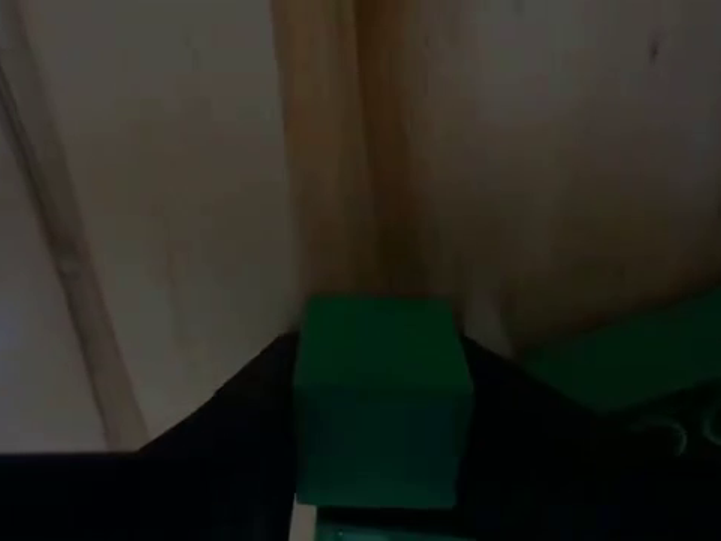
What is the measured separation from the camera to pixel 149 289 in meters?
0.102

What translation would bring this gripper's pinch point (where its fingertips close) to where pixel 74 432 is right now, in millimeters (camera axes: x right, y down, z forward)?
(-78, 21, 11)

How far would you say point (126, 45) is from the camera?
81 millimetres

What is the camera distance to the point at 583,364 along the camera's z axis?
0.312ft

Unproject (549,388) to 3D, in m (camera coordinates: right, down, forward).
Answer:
(0.030, 0.019, 0.079)

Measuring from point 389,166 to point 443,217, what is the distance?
0.015 meters

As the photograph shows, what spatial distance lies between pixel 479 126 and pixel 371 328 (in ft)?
0.135

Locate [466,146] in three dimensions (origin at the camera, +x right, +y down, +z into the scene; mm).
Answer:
(19, -22, 89)

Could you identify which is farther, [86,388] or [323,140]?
[86,388]

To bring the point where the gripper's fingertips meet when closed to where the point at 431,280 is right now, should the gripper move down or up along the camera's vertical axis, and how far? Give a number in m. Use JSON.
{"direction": "up", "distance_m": 0.018}

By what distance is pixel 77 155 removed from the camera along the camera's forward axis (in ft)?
0.293

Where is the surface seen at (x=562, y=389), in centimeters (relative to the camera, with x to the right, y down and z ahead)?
(3.8, 2.2, 9.2)

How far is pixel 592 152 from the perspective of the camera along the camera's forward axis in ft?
0.292

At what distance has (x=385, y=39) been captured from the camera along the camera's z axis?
81 millimetres

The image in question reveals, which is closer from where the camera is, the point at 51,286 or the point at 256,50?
the point at 256,50

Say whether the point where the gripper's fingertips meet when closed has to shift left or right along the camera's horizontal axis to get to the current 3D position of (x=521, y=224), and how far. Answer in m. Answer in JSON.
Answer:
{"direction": "right", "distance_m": 0.027}

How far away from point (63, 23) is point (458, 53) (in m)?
0.067

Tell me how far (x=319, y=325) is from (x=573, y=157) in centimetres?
5.6

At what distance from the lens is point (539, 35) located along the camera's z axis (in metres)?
0.081

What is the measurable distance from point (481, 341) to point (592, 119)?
0.048 m

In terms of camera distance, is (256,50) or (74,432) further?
(74,432)

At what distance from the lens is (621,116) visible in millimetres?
86

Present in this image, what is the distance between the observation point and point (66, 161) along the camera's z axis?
0.090 meters

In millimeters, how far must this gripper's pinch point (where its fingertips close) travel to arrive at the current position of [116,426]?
70

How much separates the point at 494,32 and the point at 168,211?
0.067 metres
